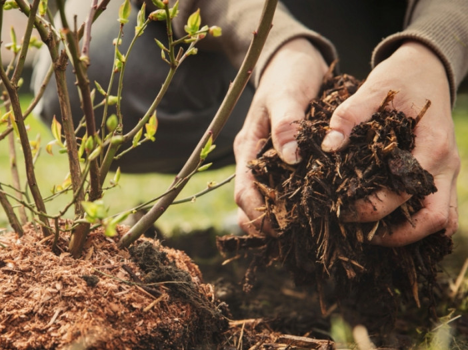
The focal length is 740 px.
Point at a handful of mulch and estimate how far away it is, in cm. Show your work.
Pixel: (336, 194)
Endpoints: (324, 80), (382, 314)
Size in the image = √((382 - 324)² + (314 - 80)²) = 241 px
Actual size ≈ 19.8 cm
Distance from the camera = focal length × actual size / size in the image = 740 × 19.8 / 241 = 60.8 cm
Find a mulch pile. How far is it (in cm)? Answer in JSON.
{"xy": [71, 304], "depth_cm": 54.5}
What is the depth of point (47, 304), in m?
0.548
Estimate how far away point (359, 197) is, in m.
0.588
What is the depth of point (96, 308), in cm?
54.3
